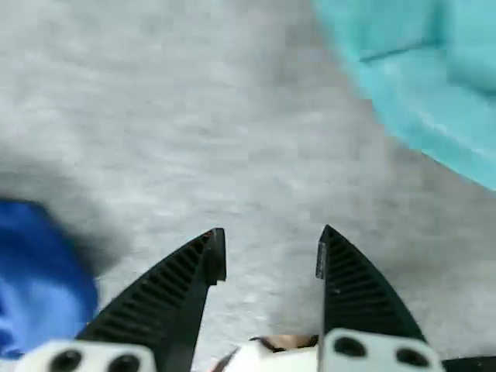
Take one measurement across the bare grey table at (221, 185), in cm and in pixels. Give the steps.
Actual span ≈ 24.0 cm
Edge pixels: (23, 185), (477, 185)
Span in the image = 477 - 23 = 454 px
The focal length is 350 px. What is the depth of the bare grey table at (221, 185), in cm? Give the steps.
Depth = focal length · actual span / span in the image = 350 · 24.0 / 454 = 18.5 cm
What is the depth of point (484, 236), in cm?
20.5
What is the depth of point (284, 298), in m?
0.229
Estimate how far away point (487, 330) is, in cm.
24.3
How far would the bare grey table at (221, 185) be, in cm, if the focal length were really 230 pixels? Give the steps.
Depth = focal length · actual span / span in the image = 230 · 24.0 / 454 = 12.2 cm
